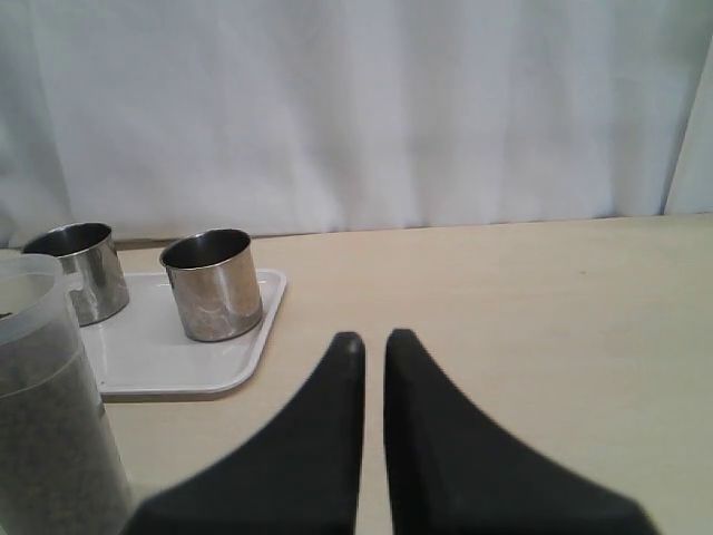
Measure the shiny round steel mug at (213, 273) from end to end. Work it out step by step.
True span ≈ 10.9 cm
Edge pixels: (200, 234), (234, 336)
Span in the image = √((234 − 200)² + (336 − 234)²) = 108 px
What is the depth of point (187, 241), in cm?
54.1
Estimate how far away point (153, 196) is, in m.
0.70
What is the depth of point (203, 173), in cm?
68.7
